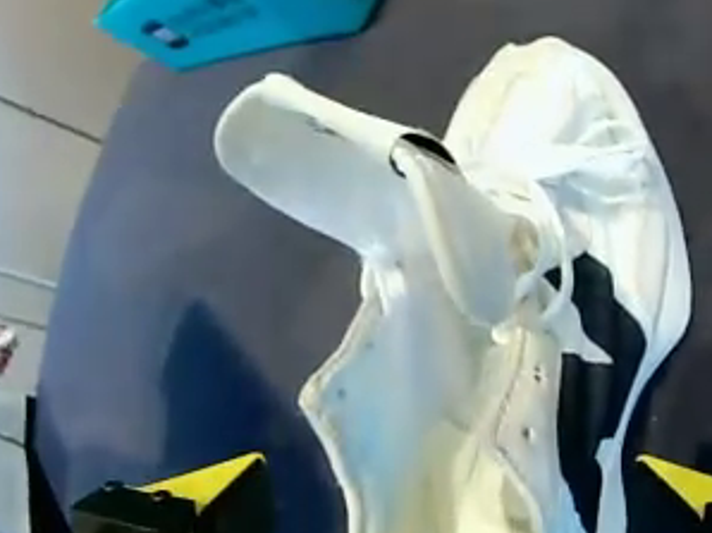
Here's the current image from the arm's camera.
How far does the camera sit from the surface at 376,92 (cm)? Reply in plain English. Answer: The z-distance from the camera to the surface at 376,92 is 34.1 centimeters.
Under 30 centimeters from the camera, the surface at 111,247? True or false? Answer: false
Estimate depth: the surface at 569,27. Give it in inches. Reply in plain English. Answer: Relative to the camera, the surface at 569,27 sits at a depth of 9.9 inches.
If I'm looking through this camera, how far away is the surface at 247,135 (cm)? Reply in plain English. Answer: From the viewpoint of this photo, the surface at 247,135 is 10.6 centimeters away.
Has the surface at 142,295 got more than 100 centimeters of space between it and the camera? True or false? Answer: false
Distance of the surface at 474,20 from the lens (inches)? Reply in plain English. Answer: The distance between the lens and the surface at 474,20 is 11.8 inches.
